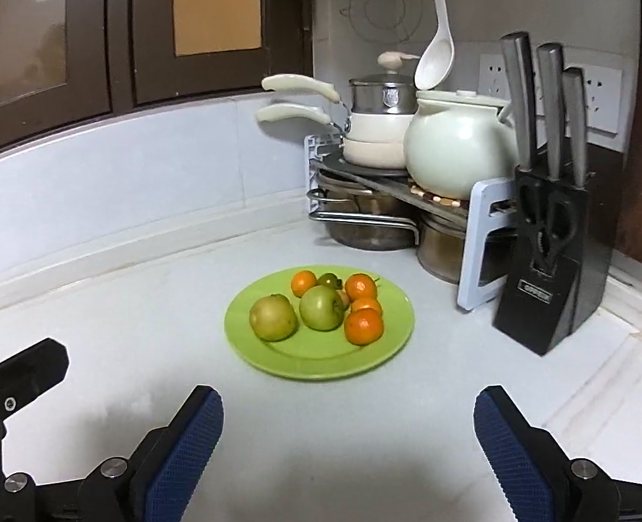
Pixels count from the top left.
- the green plate located at 281,356 camera depth (mm): 384
- the white counter located at 343,508 camera depth (mm): 239
- the black knife block located at 545,291 camera depth (mm): 353
- the pale round pot located at 458,152 camera depth (mm): 396
- the white ladle located at 436,56 camera depth (mm): 489
